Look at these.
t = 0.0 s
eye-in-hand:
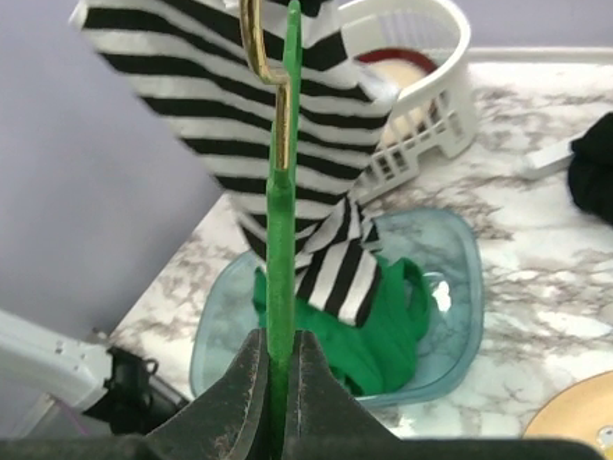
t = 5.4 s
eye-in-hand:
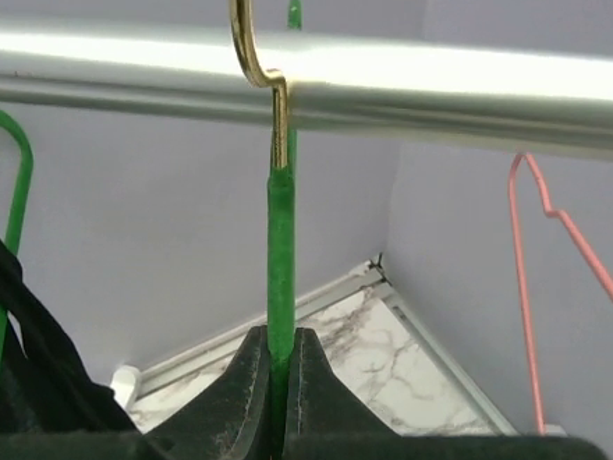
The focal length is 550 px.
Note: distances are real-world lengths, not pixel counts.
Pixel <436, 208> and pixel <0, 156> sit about 45.4 centimeters from each other.
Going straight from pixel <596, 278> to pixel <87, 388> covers 43.5 centimeters.
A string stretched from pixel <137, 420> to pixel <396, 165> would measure 43.8 centimeters.
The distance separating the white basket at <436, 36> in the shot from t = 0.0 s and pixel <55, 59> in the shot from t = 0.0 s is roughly 56.3 centimeters.
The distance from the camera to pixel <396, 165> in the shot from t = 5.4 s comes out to 68.9 centimeters.
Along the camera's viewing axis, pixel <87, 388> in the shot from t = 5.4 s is 39.3 centimeters out.
